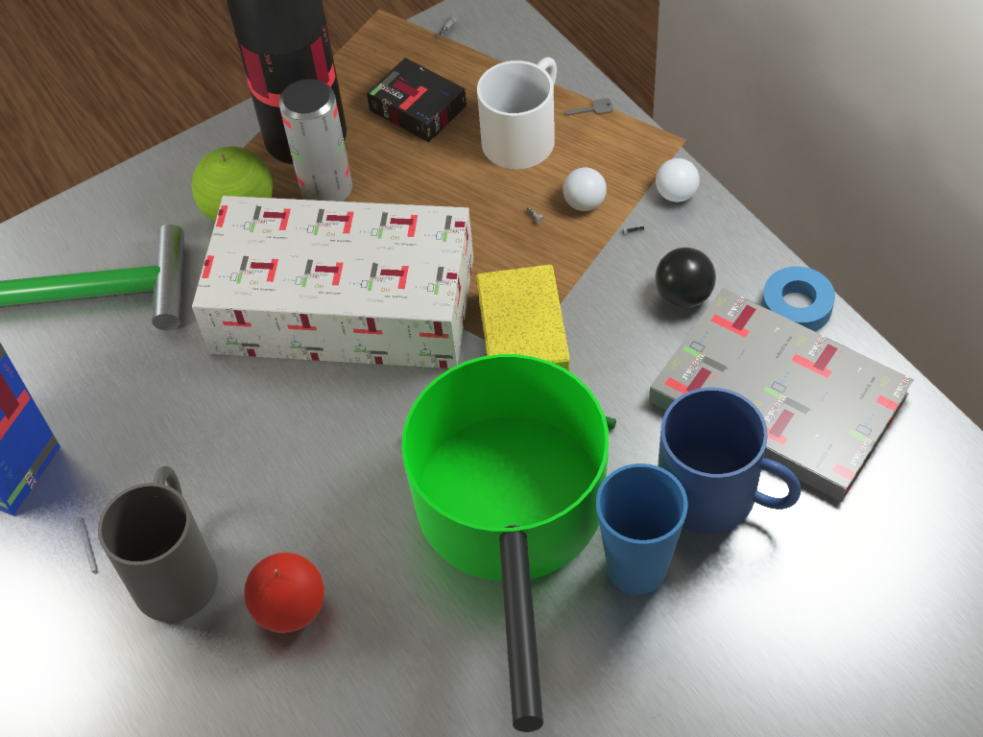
Q1. Are the camera and the book at [791, 387] separated by more than 2.8 m? Write 1 for yes and 0 for no.
A1. 0

Q2. Are the camera and the cup at [640, 516] separated by more than 1.7 m? Write 1 for yes and 0 for no.
A2. 0

Q3. Are the camera and the mug at [720, 447] separated by more than 0.6 m? Write 1 for yes and 0 for no.
A3. 1

Q4. Are the camera and the spot at [949, 218] separated by more than 0.6 m? Write 1 for yes and 0 for no.
A4. 1

Q5. Are the camera and the spot at [286, 430] separated by more than 1 m? Write 1 for yes and 0 for no.
A5. 1

Q6. Are the camera and the spot at [179, 552] separated by more than 0.6 m? Write 1 for yes and 0 for no.
A6. 1

Q7. Determine the distance from the mug at [720, 447] to the spot at [286, 430]. I need it in meters. Number only.
A7. 0.39

